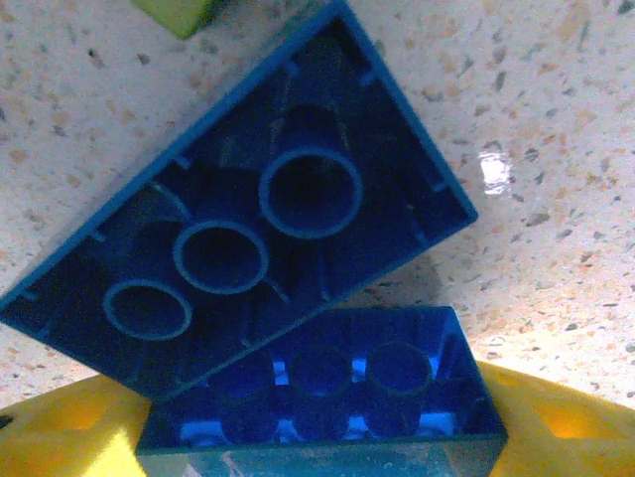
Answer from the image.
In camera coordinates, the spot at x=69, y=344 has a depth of 6 centimetres.
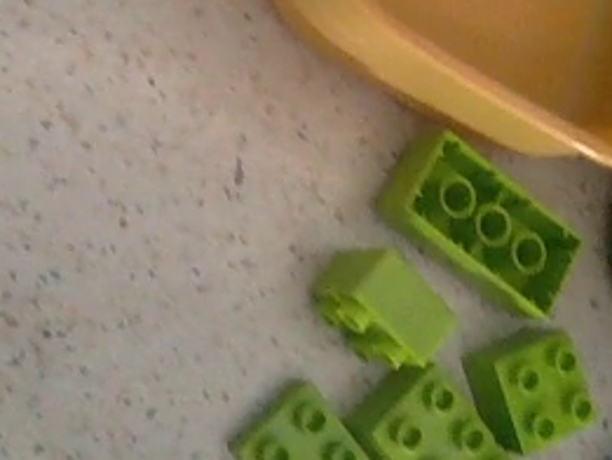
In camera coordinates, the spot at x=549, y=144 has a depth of 29 centimetres.
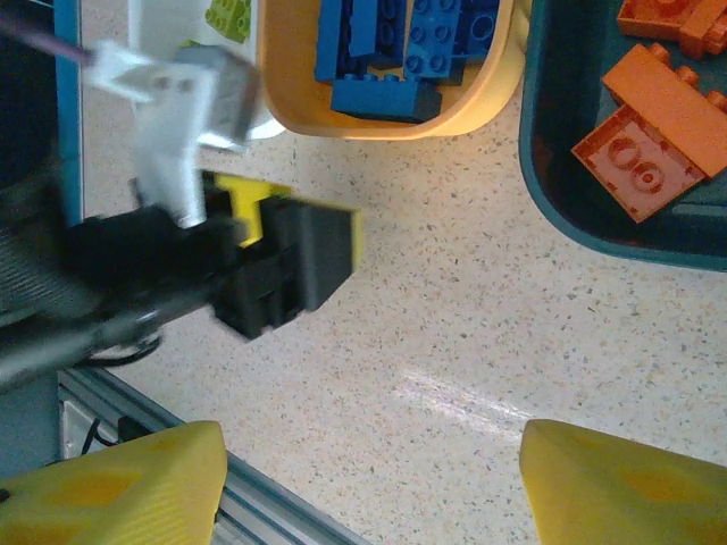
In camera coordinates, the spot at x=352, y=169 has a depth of 33 centimetres.
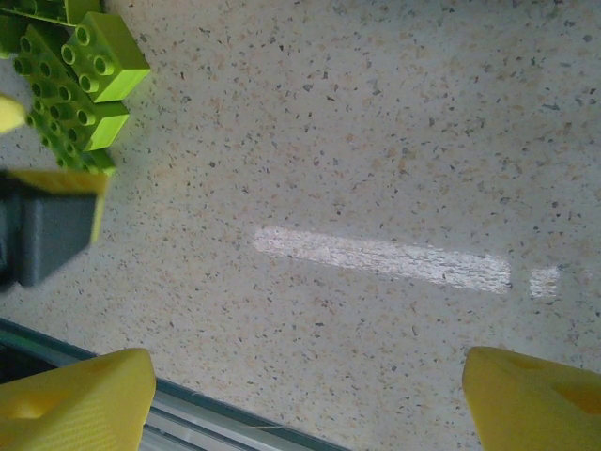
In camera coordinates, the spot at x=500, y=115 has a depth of 14 centimetres.
